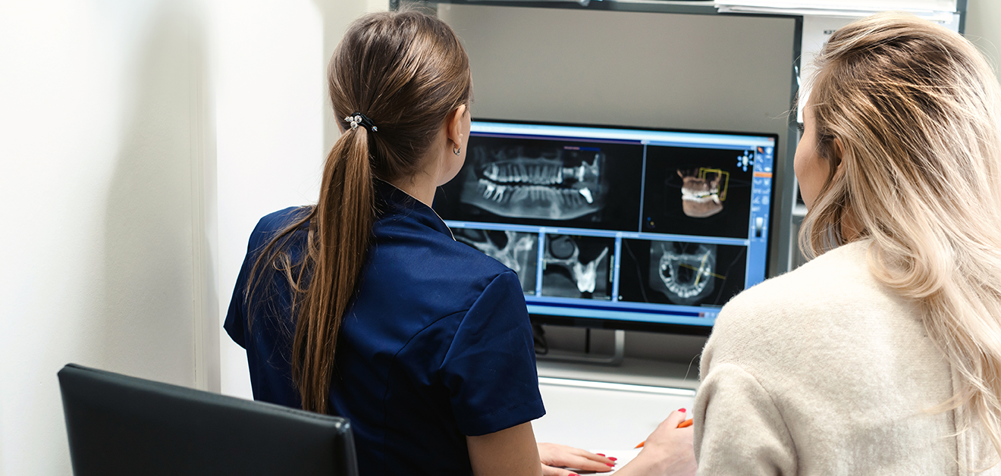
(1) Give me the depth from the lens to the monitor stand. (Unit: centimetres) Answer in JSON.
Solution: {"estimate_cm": 153}
